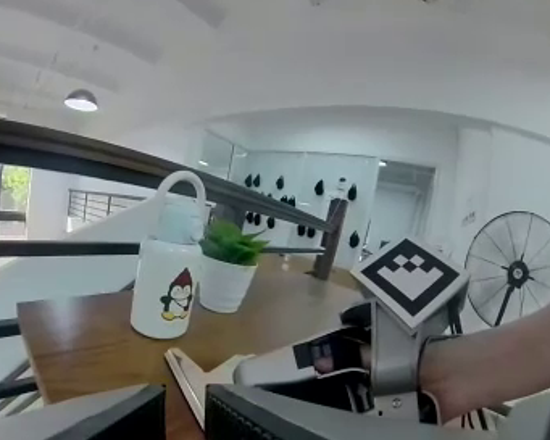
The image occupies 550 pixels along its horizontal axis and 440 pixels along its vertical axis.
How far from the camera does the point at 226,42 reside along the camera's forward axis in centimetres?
329.2

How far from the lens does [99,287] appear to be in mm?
1686

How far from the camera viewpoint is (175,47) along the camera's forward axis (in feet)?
12.22

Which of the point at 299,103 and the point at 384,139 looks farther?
the point at 384,139

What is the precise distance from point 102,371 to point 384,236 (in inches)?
228.59

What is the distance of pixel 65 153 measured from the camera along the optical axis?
0.35m

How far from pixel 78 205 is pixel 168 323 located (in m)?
7.09

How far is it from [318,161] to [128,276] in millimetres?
3834

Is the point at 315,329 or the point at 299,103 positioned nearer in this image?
the point at 315,329

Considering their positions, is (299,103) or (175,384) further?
(299,103)

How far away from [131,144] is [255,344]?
16.855 ft

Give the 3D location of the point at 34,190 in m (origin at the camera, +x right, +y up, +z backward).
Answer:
(-5.948, 1.069, -4.306)

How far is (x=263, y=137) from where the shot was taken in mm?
4848

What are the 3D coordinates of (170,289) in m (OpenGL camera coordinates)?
(-0.122, -0.082, -0.264)

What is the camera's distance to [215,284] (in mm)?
407

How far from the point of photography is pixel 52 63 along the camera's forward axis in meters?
3.05

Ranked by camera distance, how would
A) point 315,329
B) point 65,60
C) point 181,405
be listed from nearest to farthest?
1. point 181,405
2. point 315,329
3. point 65,60

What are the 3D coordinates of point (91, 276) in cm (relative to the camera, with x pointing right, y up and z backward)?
(-151.4, -44.4, -160.6)

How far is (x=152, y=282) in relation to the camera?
0.26 meters

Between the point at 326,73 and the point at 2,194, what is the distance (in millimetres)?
6917

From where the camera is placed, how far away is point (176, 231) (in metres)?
0.27

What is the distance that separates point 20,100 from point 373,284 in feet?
21.97

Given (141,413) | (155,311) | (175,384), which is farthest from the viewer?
(155,311)
